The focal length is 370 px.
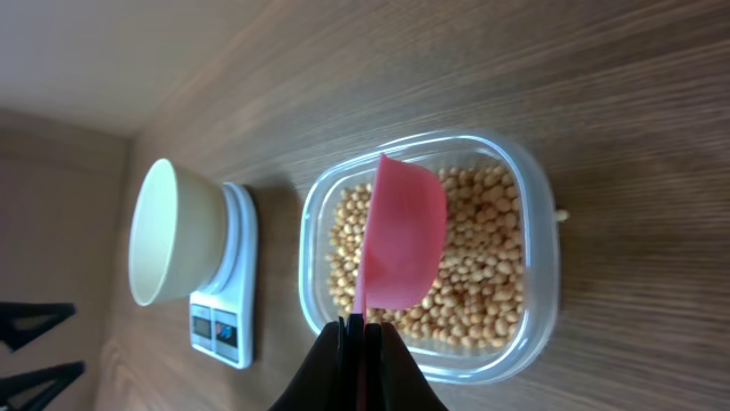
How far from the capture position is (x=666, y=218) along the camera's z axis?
0.566 feet

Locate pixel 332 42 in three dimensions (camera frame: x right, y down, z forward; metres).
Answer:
(-0.030, -0.170, 0.389)

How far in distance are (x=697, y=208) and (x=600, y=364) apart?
8.7 cm

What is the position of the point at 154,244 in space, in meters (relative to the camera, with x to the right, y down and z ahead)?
(-0.273, 0.053, 0.485)

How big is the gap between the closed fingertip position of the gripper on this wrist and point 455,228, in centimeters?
12.5

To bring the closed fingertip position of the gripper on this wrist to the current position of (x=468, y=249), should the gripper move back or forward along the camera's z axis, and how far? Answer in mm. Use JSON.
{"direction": "forward", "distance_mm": 108}

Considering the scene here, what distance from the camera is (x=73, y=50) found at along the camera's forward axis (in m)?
0.652

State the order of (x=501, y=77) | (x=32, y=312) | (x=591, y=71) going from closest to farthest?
1. (x=591, y=71)
2. (x=501, y=77)
3. (x=32, y=312)

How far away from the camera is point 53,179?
966 millimetres

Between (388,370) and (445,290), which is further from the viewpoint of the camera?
(445,290)

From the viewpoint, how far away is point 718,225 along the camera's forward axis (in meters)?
0.160

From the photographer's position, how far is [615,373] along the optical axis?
0.179 metres

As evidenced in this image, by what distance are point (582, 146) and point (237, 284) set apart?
1.186 ft

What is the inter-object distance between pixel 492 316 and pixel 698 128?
5.06 inches

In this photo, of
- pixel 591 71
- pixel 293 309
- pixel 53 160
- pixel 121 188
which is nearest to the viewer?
pixel 591 71

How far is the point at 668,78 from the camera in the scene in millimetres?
179

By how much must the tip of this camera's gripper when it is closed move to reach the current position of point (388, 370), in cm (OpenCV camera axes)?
(0.5, -0.4, -2.6)

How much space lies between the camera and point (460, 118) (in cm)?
26.3

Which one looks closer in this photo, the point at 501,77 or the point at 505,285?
the point at 505,285

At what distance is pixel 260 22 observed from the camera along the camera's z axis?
525 mm

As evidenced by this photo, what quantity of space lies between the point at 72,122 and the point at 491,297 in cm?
119.3

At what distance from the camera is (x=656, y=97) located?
18.1 centimetres

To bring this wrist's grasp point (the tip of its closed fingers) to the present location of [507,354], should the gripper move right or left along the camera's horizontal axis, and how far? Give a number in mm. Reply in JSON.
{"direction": "right", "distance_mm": 59}

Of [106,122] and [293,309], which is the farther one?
[106,122]

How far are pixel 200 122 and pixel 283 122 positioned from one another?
0.959ft

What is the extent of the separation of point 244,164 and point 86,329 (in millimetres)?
852

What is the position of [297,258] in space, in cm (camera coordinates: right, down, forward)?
(-6.7, 5.6, 38.5)
